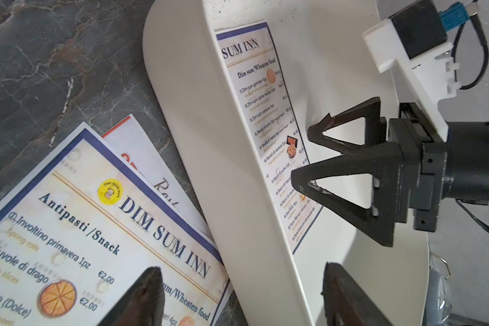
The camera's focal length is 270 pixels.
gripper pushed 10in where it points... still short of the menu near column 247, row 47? no
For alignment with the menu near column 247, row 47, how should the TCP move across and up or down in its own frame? 0.2in to the right, then 1.8in up
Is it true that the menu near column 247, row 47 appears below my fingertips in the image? no
